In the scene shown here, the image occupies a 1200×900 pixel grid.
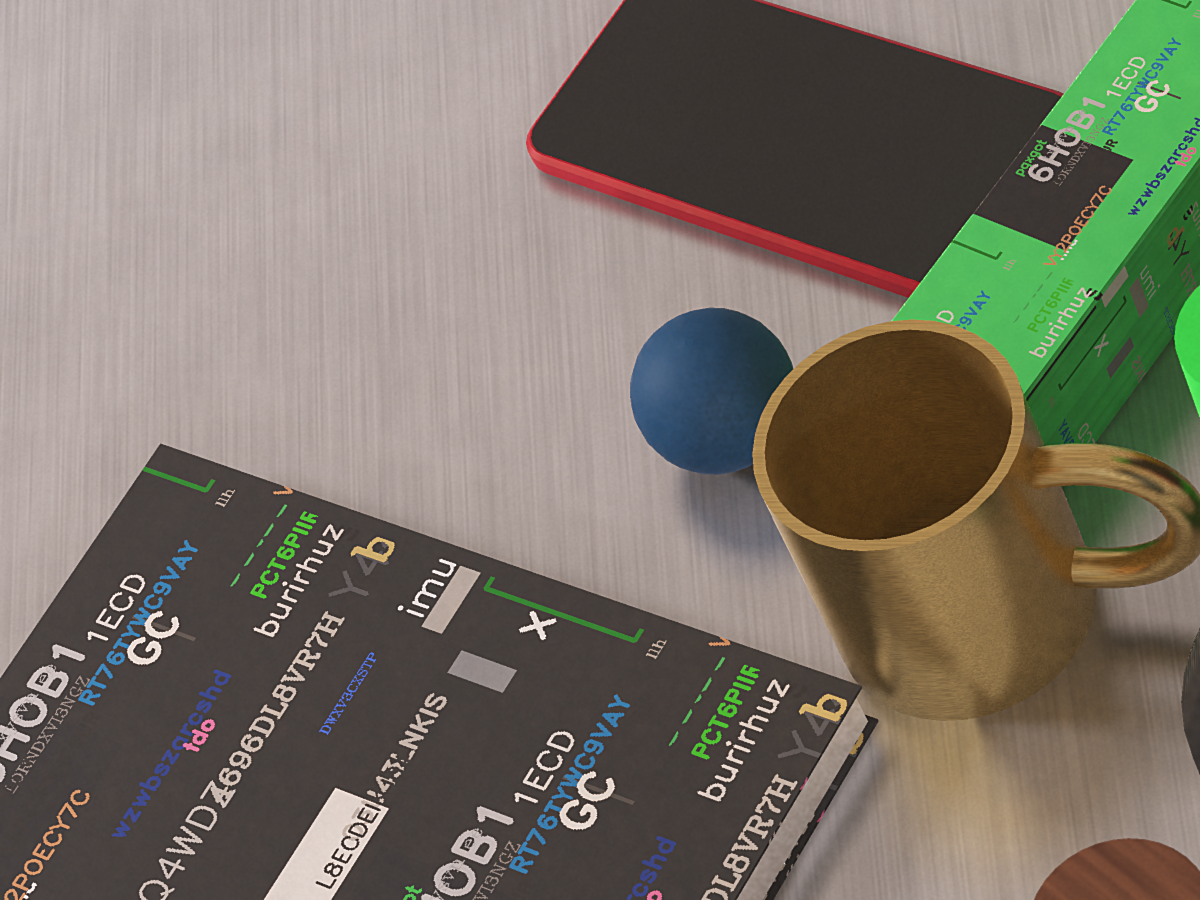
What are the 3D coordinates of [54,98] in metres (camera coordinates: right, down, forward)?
(-0.160, -0.103, 1.350)

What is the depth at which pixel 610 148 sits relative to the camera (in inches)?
49.57

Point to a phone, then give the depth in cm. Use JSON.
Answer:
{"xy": [788, 132], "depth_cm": 124.2}

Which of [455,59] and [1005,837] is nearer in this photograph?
[1005,837]

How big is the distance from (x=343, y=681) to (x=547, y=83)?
0.208m

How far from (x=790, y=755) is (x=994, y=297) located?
127 millimetres

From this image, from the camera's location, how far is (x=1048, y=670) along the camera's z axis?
1.121 meters

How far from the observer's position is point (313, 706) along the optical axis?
3.836 feet

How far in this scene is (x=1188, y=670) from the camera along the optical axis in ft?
2.903

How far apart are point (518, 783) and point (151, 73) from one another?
303mm

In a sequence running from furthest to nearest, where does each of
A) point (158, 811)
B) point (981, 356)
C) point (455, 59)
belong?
1. point (455, 59)
2. point (158, 811)
3. point (981, 356)

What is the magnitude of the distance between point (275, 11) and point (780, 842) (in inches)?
13.71

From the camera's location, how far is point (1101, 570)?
1112 millimetres

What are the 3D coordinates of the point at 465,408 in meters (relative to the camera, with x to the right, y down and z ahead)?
(-0.036, -0.011, 1.233)

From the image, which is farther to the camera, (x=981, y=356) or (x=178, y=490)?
(x=178, y=490)

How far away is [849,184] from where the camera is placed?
48.24 inches

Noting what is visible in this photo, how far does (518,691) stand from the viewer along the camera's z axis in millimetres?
1152

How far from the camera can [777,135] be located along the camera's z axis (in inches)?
48.94
